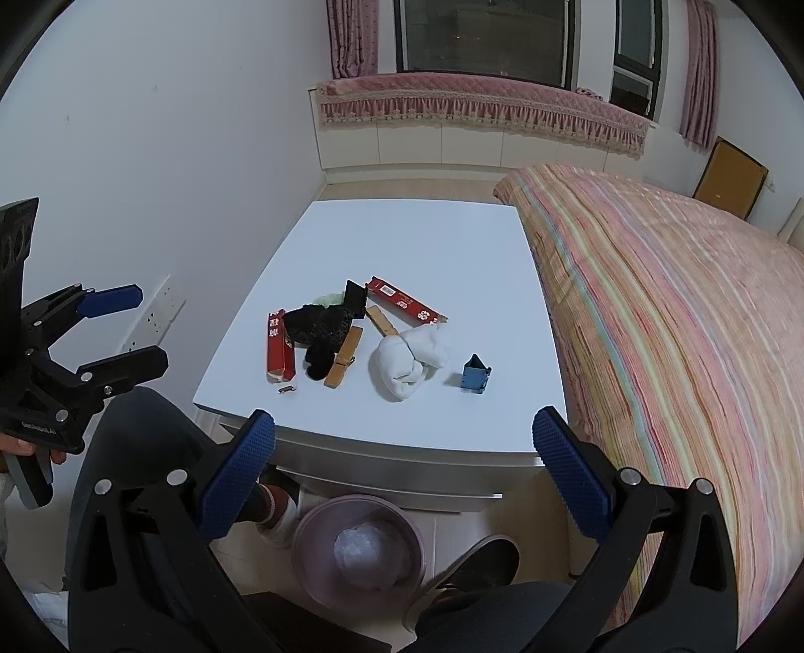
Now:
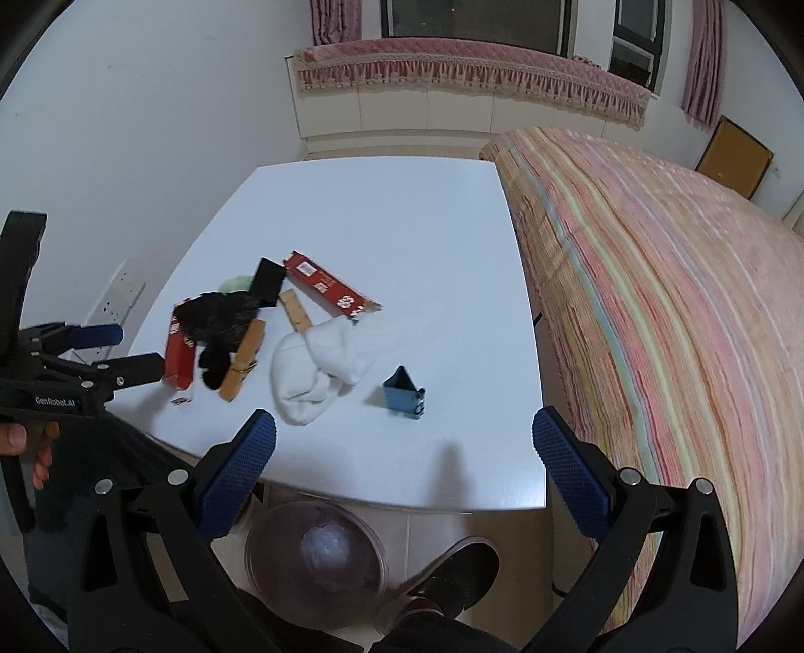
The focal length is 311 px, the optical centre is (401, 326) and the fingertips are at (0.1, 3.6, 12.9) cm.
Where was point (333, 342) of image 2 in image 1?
[426, 340]
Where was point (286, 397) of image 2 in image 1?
[396, 377]
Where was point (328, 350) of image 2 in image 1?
[423, 345]
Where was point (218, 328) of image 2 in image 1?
[323, 332]
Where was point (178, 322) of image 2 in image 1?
[277, 328]
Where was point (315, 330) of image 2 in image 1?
[409, 332]
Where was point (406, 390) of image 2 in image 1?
[480, 369]
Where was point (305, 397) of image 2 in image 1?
[405, 379]
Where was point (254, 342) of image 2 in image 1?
[353, 343]
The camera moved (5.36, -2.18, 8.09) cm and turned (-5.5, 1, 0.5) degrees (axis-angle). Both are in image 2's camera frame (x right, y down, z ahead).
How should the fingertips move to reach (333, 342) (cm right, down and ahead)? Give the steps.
Match in image 1: (426, 340)
Lens distortion: small
Corrected for the turn = (426, 340) rotated by (5.5, -1, -0.5) degrees = (421, 310)
Parallax in x = 421 − 333 = 88 px
Pixels from centre = 421 − 401 = 20 px
Depth = (focal length × move right − pixels from centre × move ahead) / parallax = (311 × 5.36 − 20 × 8.09) / 88 = (1666.96 − 161.8) / 88 = 1505.16 / 88 = 17.1 cm
Right of the camera = (x − centre x) × depth / focal length = (333 − 401) × 17.1 / 311 = -3.7 cm
Down from the camera = (y − centre y) × depth / focal length = (342 − 326) × 17.1 / 311 = 0.9 cm
From the fingertips = (right, down, depth) − fingertips = (-3.7, 0.9, 17.1) − (0.1, 3.6, 12.9) = (-3.8, -2.7, 4.2) cm
Is that point where the fingertips would close? no
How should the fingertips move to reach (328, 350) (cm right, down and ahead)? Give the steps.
Match in image 1: (423, 345)
Lens distortion: small
Corrected for the turn = (423, 345) rotated by (5.5, -1, -0.5) degrees = (418, 315)
Parallax in x = 418 − 328 = 90 px
Pixels from centre = 418 − 401 = 17 px
Depth = (focal length × move right − pixels from centre × move ahead) / parallax = (311 × 5.36 − 17 × 8.09) / 90 = (1666.96 − 137.53) / 90 = 1529.43 / 90 = 17.0 cm
Right of the camera = (x − centre x) × depth / focal length = (328 − 401) × 17.0 / 311 = -4.0 cm
Down from the camera = (y − centre y) × depth / focal length = (350 − 326) × 17.0 / 311 = 1.3 cm
From the fingertips = (right, down, depth) − fingertips = (-4.0, 1.3, 17.0) − (0.1, 3.6, 12.9) = (-4.1, -2.3, 4.1) cm
Is that point where the fingertips would close? no
